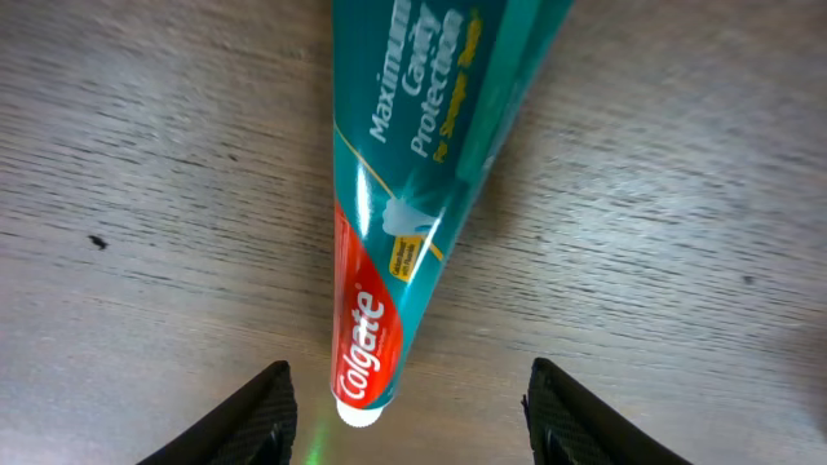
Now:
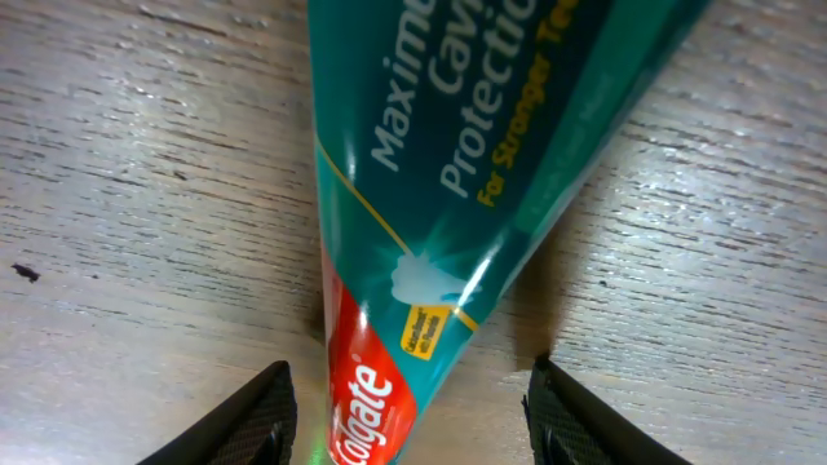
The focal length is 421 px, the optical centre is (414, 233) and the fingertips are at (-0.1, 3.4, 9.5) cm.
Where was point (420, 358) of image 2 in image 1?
[402, 280]
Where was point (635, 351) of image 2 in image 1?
[573, 300]
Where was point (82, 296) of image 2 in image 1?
[137, 263]
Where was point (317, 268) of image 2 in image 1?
[328, 228]
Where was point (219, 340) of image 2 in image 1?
[243, 302]
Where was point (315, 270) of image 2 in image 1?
[326, 232]
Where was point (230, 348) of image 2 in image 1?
[252, 310]
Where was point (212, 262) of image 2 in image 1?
[247, 229]
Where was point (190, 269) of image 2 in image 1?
[229, 235]
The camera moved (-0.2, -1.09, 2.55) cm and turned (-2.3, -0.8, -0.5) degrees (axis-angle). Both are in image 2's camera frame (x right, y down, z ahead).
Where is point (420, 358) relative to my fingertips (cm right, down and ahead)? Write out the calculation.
Same point in image 1: (402, 280)
Lens distortion: small
With the camera's turn undone = (402, 280) rotated by (2.3, 0.8, 0.5) degrees = (408, 263)
Disparity in y = 263 - 358 = -95 px
Pixels from centre = 263 - 233 = 30 px
Depth = (focal length * move down - pixels from centre * move ahead) / disparity = (421 * (-1.09) - 30 * 2.55) / (-95) = (-458.89 - 76.5) / (-95) = -535.39 / (-95) = 5.6 cm
Right of the camera = (x - centre x) * depth / focal length = (420 - 414) * 5.6 / 421 = 0.1 cm
Down from the camera = (y - centre y) * depth / focal length = (358 - 233) * 5.6 / 421 = 1.7 cm
Offset = (right, down, depth) - fingertips = (0.1, 1.7, 5.6) - (-0.1, 3.4, 9.5) = (0.2, -1.7, -3.9) cm
Would closing now pinch that exact spot? no
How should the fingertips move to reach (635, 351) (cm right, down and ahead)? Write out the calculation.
Same point in image 1: (573, 300)
Lens distortion: small
With the camera's turn undone = (573, 300) rotated by (2.3, 0.8, 0.5) degrees = (578, 284)
Disparity in y = 284 - 351 = -67 px
Pixels from centre = 284 - 233 = 51 px
Depth = (focal length * move down - pixels from centre * move ahead) / disparity = (421 * (-1.09) - 51 * 2.55) / (-67) = (-458.89 - 130.05) / (-67) = -588.94 / (-67) = 8.8 cm
Right of the camera = (x - centre x) * depth / focal length = (635 - 414) * 8.8 / 421 = 4.6 cm
Down from the camera = (y - centre y) * depth / focal length = (351 - 233) * 8.8 / 421 = 2.5 cm
Offset = (right, down, depth) - fingertips = (4.6, 2.5, 8.8) - (-0.1, 3.4, 9.5) = (4.7, -0.9, -0.7) cm
Would closing now pinch that exact spot? maybe
